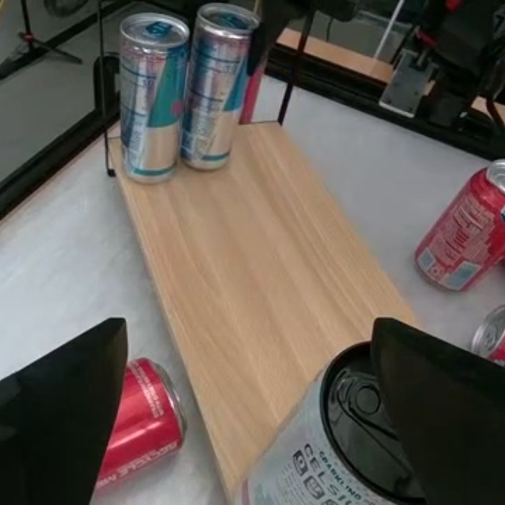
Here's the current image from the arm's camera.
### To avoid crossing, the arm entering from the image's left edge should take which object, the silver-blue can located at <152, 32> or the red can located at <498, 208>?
The silver-blue can

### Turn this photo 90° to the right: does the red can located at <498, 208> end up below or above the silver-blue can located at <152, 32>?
Below

